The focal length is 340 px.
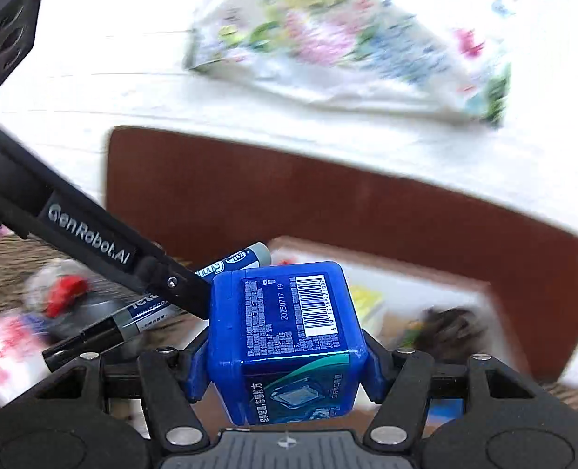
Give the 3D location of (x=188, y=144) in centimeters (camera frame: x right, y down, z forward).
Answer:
(-15.0, -13.7, 49.8)

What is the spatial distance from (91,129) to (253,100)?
1.100 feet

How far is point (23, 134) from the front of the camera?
623 mm

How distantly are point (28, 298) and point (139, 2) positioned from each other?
521 mm

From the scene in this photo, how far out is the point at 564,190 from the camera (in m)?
0.38

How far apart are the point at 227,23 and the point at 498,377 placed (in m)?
0.48

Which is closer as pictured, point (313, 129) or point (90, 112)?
point (313, 129)

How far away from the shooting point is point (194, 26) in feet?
1.34

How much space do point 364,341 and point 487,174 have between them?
41.1 cm

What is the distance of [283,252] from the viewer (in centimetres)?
45.5

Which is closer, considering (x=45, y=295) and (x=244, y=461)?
(x=244, y=461)

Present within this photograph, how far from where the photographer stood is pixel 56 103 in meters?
0.57

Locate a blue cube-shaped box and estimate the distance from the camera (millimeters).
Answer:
[285,335], 106 millimeters

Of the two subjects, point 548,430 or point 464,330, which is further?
point 464,330

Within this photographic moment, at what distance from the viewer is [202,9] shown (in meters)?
0.40

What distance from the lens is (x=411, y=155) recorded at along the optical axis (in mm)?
437

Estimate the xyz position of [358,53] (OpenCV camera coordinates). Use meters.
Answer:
(0.086, -0.226, 0.385)

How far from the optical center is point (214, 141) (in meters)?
0.48
